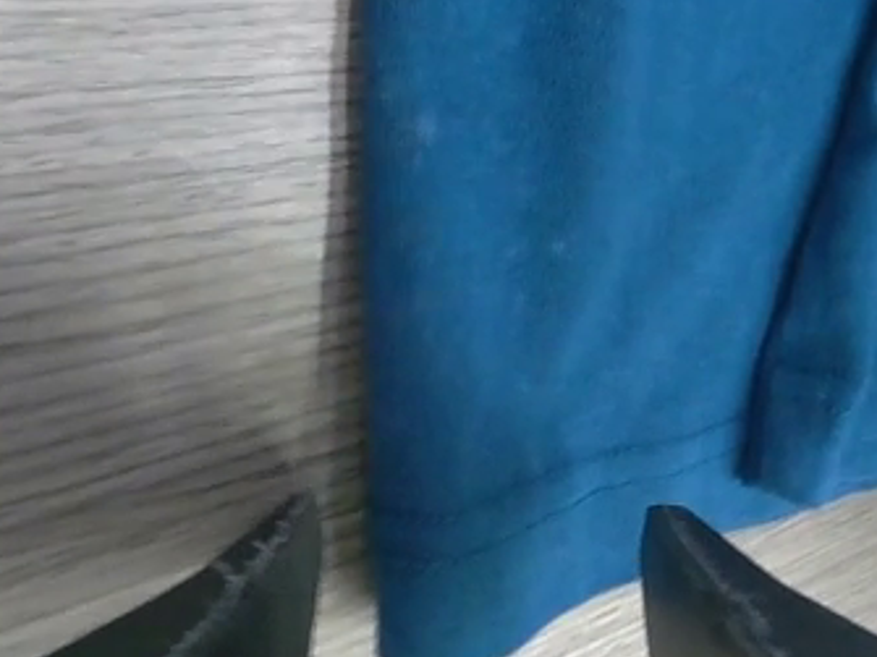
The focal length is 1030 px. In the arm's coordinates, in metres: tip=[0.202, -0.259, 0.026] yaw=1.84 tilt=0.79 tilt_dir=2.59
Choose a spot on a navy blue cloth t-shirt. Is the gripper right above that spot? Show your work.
Navy blue cloth t-shirt: at (666, 163)
Going straight down, the gripper lands at: (453, 506)
Error right in the image ≈ 0.043 m
Error up in the image ≈ 0.047 m
Image right, in the arm's axes = (cos(yaw), sin(yaw)) = (cos(1.84), sin(1.84)) = (-0.266, 0.964)
Image up, in the arm's axes = (-sin(yaw), cos(yaw)) = (-0.964, -0.266)
Move = error right * image right + error up * image up = 0.043 * (-0.266, 0.964) + 0.047 * (-0.964, -0.266) = (-0.057, 0.029) m
Goal = tip + move = (0.202, -0.259) + (-0.057, 0.029) = (0.145, -0.230) m
Length of the move = sqrt((-0.057)^2 + 0.029^2) = 0.064 m
Lined up (within 0.02 m)? 0.064 >= 0.02, so no
